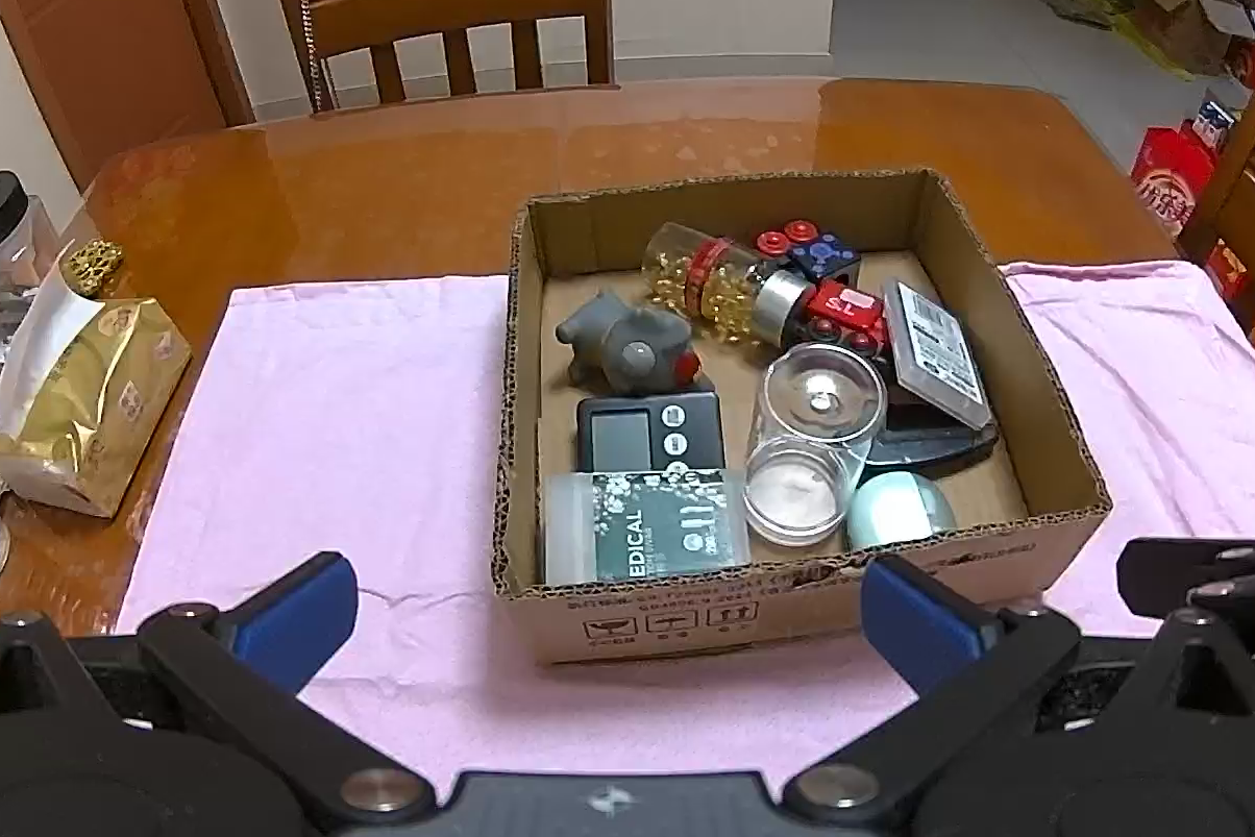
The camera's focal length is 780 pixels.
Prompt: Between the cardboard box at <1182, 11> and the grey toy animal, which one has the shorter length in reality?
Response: the grey toy animal

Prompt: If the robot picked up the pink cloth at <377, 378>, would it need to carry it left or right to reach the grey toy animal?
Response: right

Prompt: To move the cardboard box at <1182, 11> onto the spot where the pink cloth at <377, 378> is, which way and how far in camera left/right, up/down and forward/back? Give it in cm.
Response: left: 226.3 centimeters / down: 135.4 centimeters / back: 161.8 centimeters

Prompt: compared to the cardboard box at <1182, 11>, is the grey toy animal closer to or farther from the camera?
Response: closer

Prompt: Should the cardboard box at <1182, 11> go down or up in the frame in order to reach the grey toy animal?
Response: down

